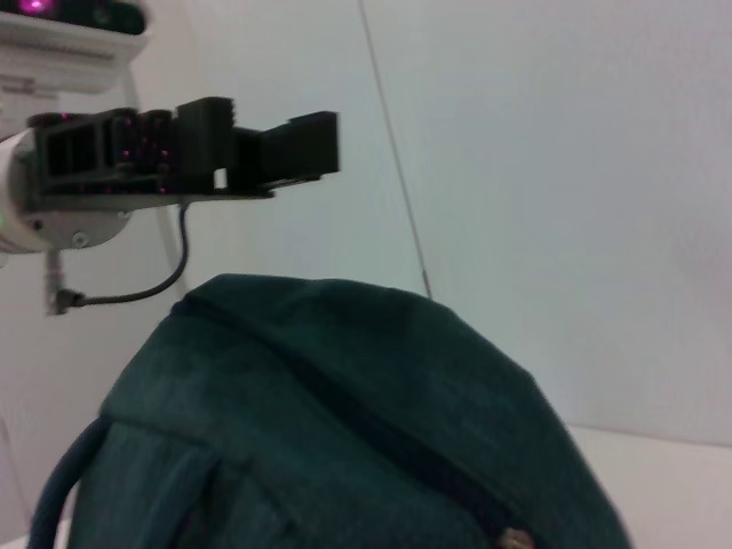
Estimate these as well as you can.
**Question:** How far would I have to move to get from pixel (691,509) to pixel (677,279) in a straight line in metres? Just the number.
**Answer:** 0.149

**Question:** How far is pixel (448,265) from me, looking through this camera in metres? Just the number.
**Answer:** 0.636

**Question:** Does the gap between the lens and pixel (663,108) exceed 0.7 m? Reply YES or NO.
**Answer:** NO.

**Question:** How far away does pixel (691,509) sit from the point where this was shot in metres? Just the number.
**Answer:** 0.439

**Question:** Tell me the distance between pixel (617,182) and pixel (448,265). (Unit: metres) Just the number.
**Answer:** 0.189

